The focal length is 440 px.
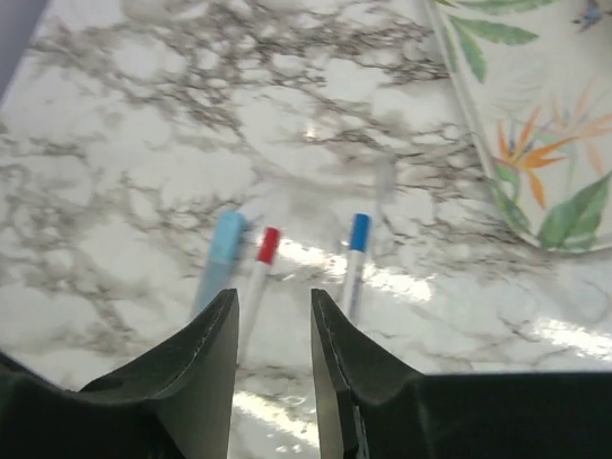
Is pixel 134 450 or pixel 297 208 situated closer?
pixel 134 450

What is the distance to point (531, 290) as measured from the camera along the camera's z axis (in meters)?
0.31

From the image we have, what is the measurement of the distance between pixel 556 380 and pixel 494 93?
0.36 meters

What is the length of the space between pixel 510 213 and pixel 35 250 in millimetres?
466

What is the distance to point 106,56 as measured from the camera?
0.52m

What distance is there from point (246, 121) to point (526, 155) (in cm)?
24.3

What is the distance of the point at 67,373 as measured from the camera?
1.355ft

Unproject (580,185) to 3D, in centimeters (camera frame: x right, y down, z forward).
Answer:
(19.2, -3.1, 31.3)

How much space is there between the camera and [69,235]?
0.46 m

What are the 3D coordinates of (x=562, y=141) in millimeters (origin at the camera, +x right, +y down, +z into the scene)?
(185, -63, 325)

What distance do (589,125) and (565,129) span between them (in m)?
0.02

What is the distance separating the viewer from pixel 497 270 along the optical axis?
32.0 cm

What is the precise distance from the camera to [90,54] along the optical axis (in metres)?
0.53

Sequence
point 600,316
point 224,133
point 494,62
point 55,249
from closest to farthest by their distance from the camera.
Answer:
1. point 600,316
2. point 494,62
3. point 224,133
4. point 55,249

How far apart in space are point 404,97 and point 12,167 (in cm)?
45.7

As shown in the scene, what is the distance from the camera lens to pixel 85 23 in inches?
21.45

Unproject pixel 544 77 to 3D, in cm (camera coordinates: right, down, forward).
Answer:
(18.0, -11.5, 34.1)

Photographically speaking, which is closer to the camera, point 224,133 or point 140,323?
point 140,323

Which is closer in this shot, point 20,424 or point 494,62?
point 20,424

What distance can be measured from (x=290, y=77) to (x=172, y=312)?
246 millimetres

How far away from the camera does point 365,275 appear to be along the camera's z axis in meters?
0.35

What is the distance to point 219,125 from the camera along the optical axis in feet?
1.43

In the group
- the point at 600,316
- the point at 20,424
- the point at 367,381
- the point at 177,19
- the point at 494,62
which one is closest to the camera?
the point at 20,424
